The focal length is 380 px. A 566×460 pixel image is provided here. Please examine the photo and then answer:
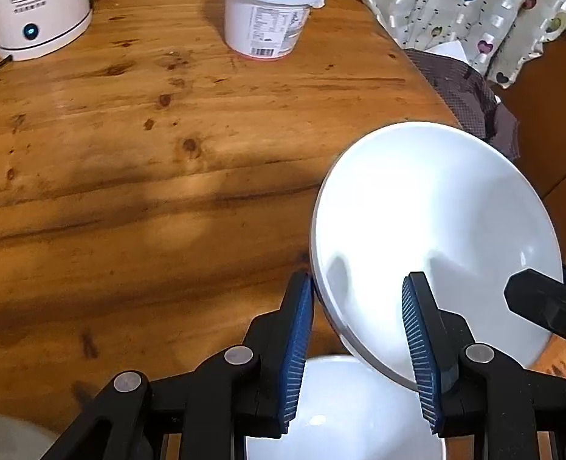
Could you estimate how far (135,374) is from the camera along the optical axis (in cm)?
8.0

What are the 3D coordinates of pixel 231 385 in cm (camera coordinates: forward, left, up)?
(7.7, 1.2, -3.4)

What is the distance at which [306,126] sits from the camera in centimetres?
35.7

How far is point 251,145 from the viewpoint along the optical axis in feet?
1.087

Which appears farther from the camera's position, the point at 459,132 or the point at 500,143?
the point at 500,143

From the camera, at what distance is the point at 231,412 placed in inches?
2.72

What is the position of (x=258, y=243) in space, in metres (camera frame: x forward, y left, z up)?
(0.284, 0.019, -0.011)

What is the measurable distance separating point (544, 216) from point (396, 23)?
2.262ft

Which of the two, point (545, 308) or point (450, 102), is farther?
point (450, 102)

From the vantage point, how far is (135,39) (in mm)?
381

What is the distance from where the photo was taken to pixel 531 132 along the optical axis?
861mm

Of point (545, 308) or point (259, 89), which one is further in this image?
point (259, 89)

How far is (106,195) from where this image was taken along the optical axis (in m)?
0.277

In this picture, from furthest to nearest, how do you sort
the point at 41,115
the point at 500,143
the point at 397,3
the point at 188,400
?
the point at 500,143 → the point at 397,3 → the point at 41,115 → the point at 188,400

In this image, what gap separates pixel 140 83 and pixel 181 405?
0.351 m

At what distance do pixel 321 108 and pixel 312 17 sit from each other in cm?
20.9

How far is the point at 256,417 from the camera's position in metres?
0.073

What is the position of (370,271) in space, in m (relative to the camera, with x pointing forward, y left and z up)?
(0.151, -0.036, -0.017)

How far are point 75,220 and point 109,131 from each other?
9.4 centimetres

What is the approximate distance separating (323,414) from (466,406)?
0.564ft

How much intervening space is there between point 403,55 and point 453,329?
494 mm

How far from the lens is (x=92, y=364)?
0.216 metres

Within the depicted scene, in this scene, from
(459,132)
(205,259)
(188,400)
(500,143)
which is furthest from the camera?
(500,143)
